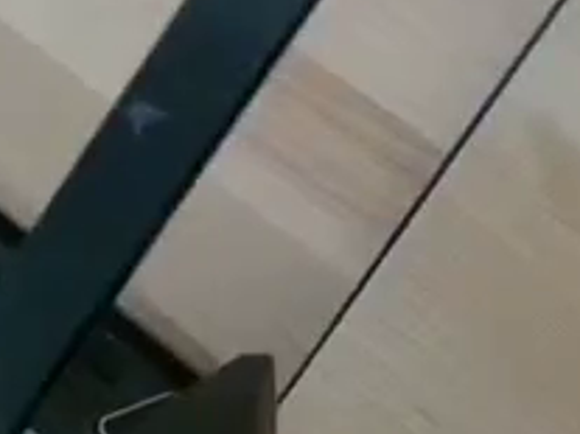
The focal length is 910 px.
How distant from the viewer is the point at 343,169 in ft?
0.891

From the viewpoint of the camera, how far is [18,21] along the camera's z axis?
31.4 cm

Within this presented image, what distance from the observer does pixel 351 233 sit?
0.887 ft

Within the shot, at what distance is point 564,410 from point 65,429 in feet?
0.424

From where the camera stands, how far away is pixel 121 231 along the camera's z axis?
0.091 m

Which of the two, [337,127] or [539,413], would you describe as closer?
[539,413]

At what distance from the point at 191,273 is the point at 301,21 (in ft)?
0.686

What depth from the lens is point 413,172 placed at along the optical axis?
0.264m

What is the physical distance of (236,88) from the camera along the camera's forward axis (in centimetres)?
8.7

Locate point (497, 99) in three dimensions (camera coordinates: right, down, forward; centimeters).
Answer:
(4.9, -2.8, 20.8)

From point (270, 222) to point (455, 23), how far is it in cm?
8.1

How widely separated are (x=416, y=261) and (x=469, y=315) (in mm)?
18

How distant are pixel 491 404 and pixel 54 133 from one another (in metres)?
0.175

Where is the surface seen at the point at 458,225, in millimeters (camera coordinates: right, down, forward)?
(40, 2, 210)

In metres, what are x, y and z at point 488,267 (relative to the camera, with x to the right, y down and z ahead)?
(0.047, 0.012, 0.207)

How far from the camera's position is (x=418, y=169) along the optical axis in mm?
263

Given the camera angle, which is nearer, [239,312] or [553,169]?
[553,169]

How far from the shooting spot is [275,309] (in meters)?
0.279

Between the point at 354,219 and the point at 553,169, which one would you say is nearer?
the point at 553,169

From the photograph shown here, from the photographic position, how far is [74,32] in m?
0.306

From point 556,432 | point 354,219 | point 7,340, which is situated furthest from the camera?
point 354,219

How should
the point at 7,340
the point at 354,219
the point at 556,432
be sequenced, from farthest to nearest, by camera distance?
the point at 354,219 → the point at 556,432 → the point at 7,340

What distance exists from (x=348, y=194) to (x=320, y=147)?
0.017m
